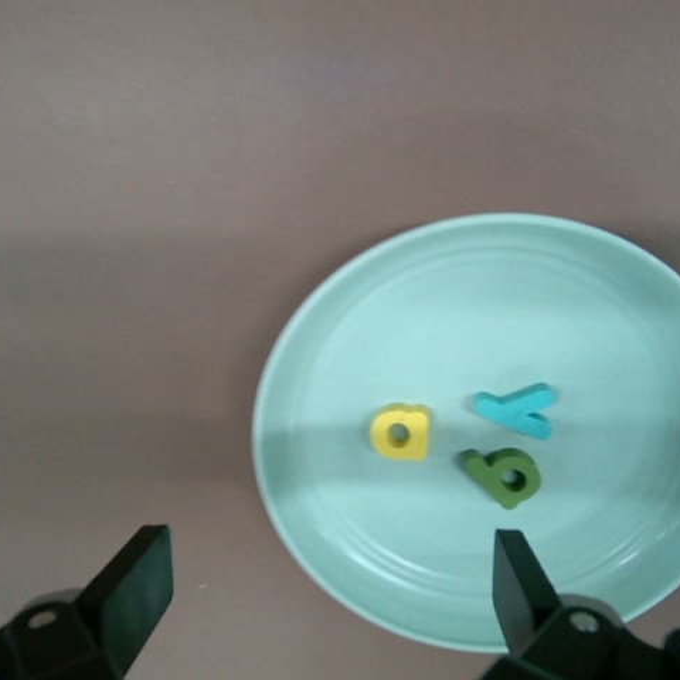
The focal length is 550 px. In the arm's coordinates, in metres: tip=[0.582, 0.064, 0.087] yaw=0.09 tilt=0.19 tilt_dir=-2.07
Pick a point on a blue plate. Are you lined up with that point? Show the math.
Blue plate: pixel (459, 308)
Spot straight below the gripper: (367, 424)
Error right in the image ≈ 0.039 m
Error up in the image ≈ 0.054 m
Image right, in the arm's axes = (cos(yaw), sin(yaw)) = (cos(0.09), sin(0.09)) = (0.996, 0.090)
Image up, in the arm's axes = (-sin(yaw), cos(yaw)) = (-0.090, 0.996)
Move = error right × image right + error up × image up = 0.039 × (0.996, 0.090) + 0.054 × (-0.090, 0.996) = (0.034, 0.057) m
Goal = tip + move = (0.582, 0.064) + (0.034, 0.057) = (0.616, 0.121) m
Length of the move = √(0.034² + 0.057²) = 0.066 m
Lined up (within 0.02 m)? 0.066 ≥ 0.02, so no
